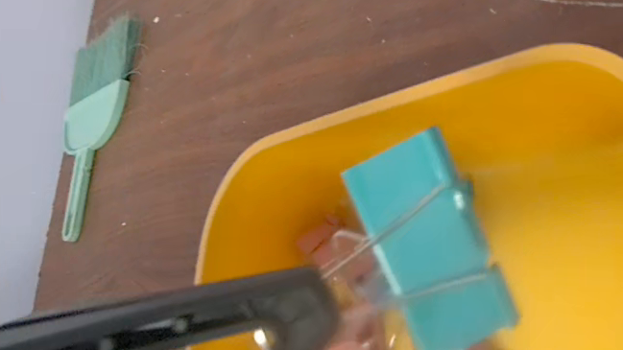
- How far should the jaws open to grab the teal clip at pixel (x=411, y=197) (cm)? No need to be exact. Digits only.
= 3
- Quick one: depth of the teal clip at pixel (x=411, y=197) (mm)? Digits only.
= 165
